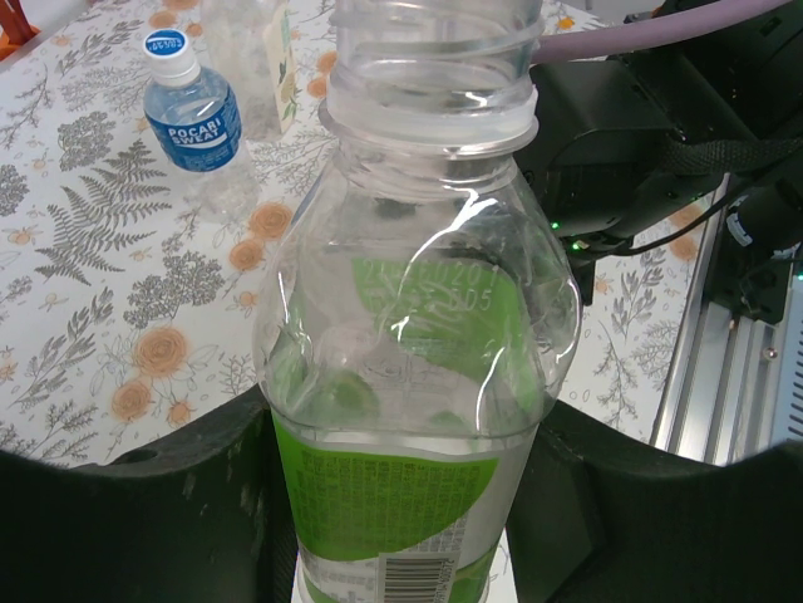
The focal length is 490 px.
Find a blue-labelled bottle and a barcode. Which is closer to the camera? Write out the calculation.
Blue-labelled bottle: at (191, 103), depth: about 33.6 cm
Barcode: at (417, 577), depth: about 10.4 cm
Compare the depths: 10.4 < 33.6
Closer: barcode
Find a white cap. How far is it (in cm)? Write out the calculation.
Position in the image: (173, 63)
Edges: (149, 65), (192, 50)
Apparent size = sqrt((192 - 149)^2 + (65 - 50)^2) = 46 px
Actual size: about 2.9 cm
Depth = focal length * actual size / apparent size = 490 * 2.9 / 46 = 30.9 cm
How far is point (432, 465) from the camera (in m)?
0.082
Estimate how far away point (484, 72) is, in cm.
7.5
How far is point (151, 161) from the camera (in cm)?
46.5
